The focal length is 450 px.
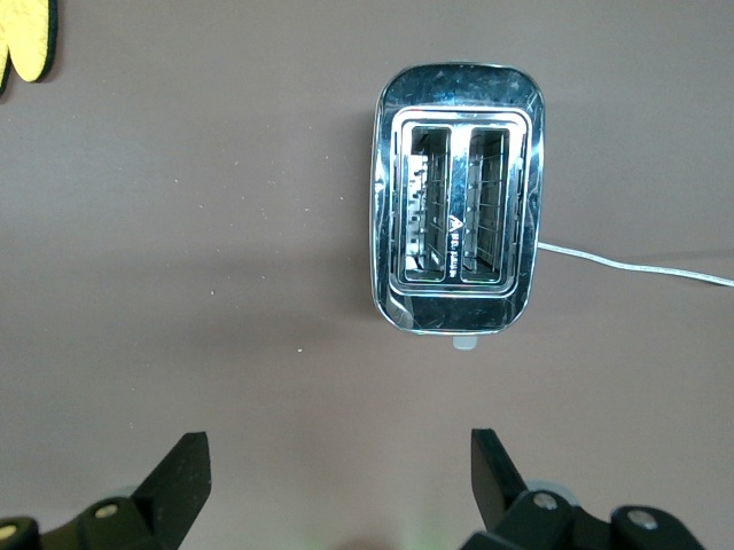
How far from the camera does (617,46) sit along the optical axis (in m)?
0.54

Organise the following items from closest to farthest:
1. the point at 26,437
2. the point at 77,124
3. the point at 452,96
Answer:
the point at 452,96
the point at 77,124
the point at 26,437

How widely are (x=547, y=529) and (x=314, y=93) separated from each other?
0.55 meters

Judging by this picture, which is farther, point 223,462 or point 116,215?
point 223,462

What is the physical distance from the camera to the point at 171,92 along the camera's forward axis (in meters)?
0.56

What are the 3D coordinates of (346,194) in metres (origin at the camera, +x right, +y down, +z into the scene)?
(-0.030, -0.108, 0.578)

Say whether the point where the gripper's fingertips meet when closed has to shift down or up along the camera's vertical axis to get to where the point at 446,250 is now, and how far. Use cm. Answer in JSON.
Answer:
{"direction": "up", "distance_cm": 8.4}

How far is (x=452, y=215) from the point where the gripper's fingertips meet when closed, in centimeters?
27.8

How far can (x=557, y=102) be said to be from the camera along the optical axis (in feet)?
1.81

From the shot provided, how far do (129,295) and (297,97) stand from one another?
0.35 metres

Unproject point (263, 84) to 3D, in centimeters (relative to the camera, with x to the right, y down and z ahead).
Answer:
(-13.4, -24.3, 55.6)

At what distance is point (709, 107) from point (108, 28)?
0.76 m

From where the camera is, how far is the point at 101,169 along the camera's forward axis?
22.84 inches

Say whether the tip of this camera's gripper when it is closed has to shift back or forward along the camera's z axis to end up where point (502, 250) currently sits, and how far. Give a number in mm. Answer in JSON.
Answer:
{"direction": "forward", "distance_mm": 249}

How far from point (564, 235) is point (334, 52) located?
0.38 metres

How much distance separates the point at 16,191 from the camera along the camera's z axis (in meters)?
0.59

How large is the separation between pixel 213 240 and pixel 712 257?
0.66 meters

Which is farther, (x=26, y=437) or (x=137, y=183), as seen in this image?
(x=26, y=437)

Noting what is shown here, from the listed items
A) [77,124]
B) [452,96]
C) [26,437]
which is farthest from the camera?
[26,437]

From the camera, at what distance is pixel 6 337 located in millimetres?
626

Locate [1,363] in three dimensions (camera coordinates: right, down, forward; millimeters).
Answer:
(-531, 126, 634)

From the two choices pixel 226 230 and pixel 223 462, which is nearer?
pixel 226 230

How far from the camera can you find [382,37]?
0.54 meters

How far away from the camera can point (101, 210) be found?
1.935ft

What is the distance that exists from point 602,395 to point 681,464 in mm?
163

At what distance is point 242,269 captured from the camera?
60.1cm

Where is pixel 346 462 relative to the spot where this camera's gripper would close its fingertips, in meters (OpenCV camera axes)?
(-0.023, 0.213, 0.487)
